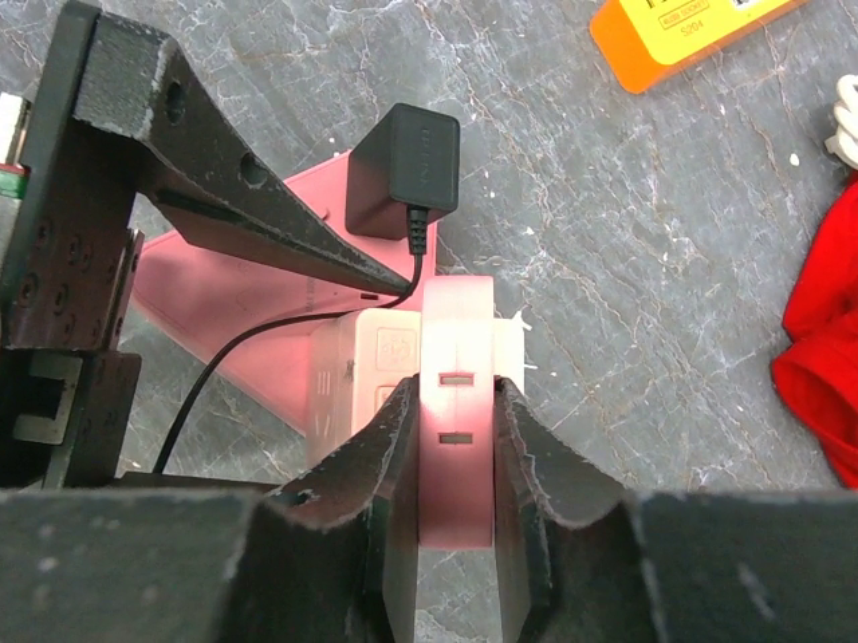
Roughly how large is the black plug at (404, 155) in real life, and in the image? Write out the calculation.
True span ≈ 4.8 cm
Edge pixels: (399, 239), (408, 104)
Span in the image = √((408 − 399)² + (239 − 104)²) = 135 px
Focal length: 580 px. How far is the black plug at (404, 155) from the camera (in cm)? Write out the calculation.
Depth = focal length × true span ÷ span in the image = 580 × 4.8 ÷ 135 = 20.6 cm
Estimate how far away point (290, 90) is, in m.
0.269
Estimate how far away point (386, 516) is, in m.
0.067
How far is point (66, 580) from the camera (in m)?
0.031
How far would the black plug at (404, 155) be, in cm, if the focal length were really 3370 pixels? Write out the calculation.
Depth = focal length × true span ÷ span in the image = 3370 × 4.8 ÷ 135 = 119.8 cm
